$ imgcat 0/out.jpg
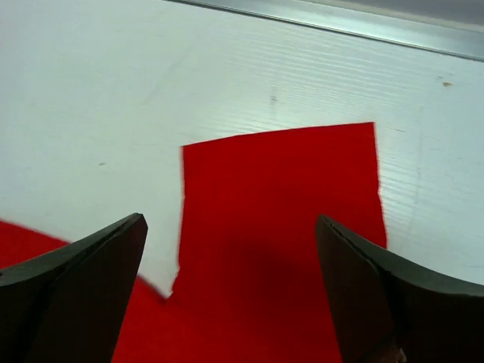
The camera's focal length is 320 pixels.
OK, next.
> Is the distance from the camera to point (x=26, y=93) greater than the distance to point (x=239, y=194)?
Yep
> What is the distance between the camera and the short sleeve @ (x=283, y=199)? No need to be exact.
26 centimeters
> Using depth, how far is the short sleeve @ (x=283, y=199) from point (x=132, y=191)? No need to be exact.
14 centimeters
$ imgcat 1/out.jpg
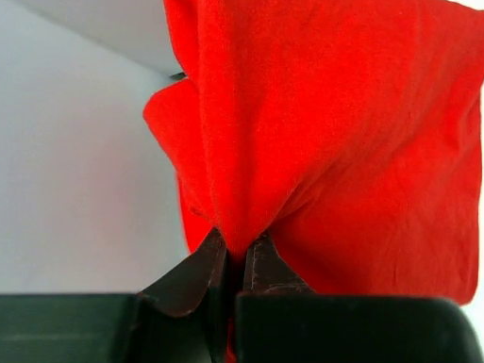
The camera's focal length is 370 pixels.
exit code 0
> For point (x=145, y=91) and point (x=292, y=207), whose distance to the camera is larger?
Point (x=145, y=91)
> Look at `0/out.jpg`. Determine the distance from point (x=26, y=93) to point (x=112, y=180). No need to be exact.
14 centimeters
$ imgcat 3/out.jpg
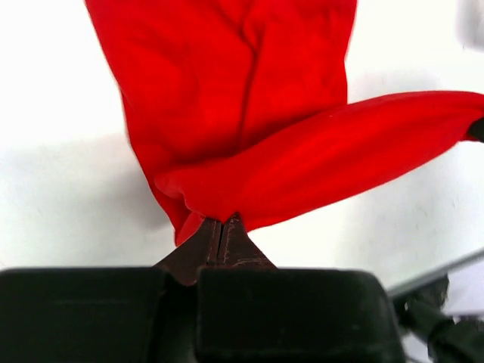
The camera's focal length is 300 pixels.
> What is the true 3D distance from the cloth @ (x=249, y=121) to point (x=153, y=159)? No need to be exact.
10 centimeters
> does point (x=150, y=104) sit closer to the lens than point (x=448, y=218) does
Yep
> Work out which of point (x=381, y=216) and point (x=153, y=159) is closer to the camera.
Point (x=153, y=159)
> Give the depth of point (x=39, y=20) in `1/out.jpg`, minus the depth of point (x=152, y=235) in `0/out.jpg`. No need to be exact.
5 centimeters
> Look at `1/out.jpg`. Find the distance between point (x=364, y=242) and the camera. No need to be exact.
17 centimeters
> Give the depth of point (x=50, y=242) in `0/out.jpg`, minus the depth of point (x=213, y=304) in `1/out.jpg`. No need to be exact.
23 centimeters
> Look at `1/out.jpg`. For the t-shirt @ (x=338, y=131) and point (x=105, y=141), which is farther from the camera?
Point (x=105, y=141)
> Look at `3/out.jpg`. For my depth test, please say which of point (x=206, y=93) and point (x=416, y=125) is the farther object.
Point (x=206, y=93)
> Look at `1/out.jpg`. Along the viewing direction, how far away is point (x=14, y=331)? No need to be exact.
3 centimeters
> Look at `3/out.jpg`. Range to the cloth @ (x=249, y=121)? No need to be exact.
30 centimeters
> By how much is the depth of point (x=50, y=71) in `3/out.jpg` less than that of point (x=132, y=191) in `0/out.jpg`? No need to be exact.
6 centimeters
